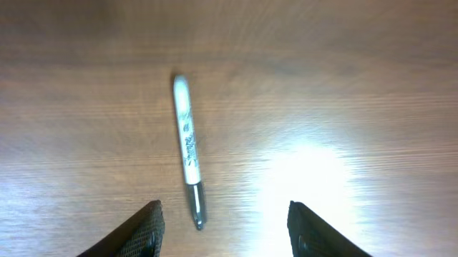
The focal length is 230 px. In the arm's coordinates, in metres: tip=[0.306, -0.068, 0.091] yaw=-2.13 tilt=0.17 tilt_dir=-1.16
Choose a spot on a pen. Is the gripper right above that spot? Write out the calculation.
Pen: at (187, 135)
Where the gripper would land: (215, 134)
Error right in the picture ≈ -0.024 m
Error up in the picture ≈ 0.002 m
Picture right, in the arm's axes = (cos(yaw), sin(yaw)) = (cos(-2.13), sin(-2.13)) = (-0.531, -0.848)
Picture up, in the arm's axes = (-sin(yaw), cos(yaw)) = (0.848, -0.531)
Move = error right × picture right + error up × picture up = -0.024 × (-0.531, -0.848) + 0.002 × (0.848, -0.531) = (0.014, 0.019) m
Target = tip + move = (0.306, -0.068) + (0.014, 0.019) = (0.320, -0.049) m
Distance to move = √(0.014² + 0.019²) = 0.024 m
Lined up (within 0.02 m)? 0.024 ≥ 0.02, so no
